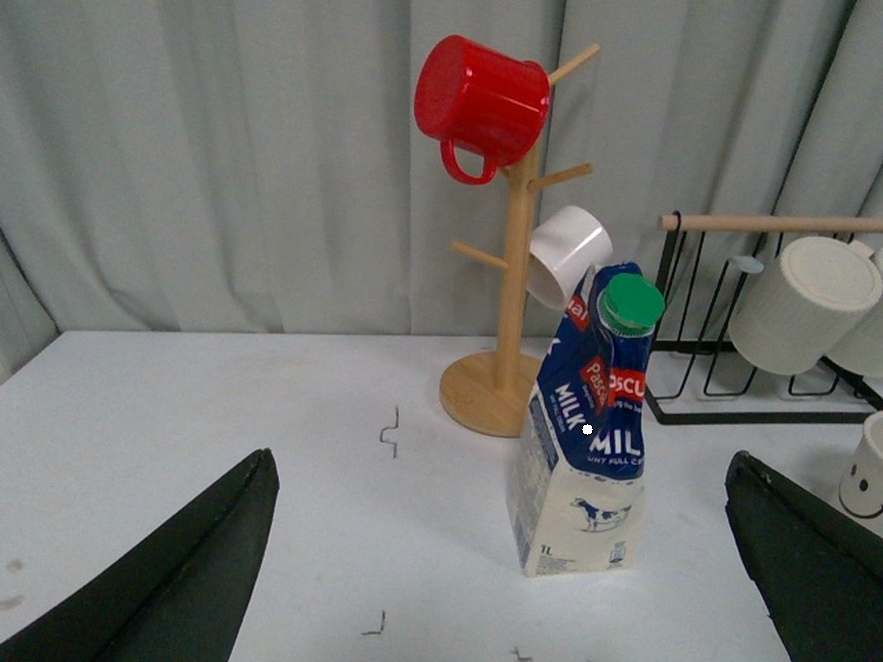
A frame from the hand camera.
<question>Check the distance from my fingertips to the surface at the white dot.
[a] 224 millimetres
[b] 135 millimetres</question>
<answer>a</answer>
